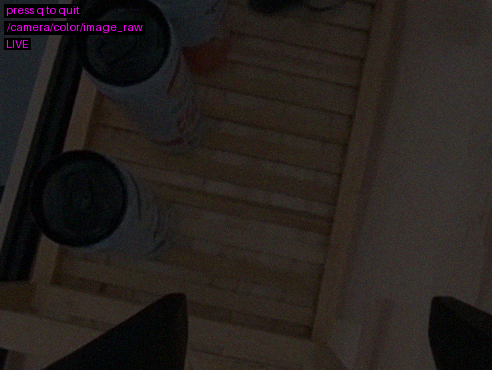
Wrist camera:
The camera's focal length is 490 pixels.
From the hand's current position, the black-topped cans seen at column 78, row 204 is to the left.
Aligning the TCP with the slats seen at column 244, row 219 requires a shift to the left.
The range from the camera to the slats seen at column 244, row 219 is 42.6 centimetres.
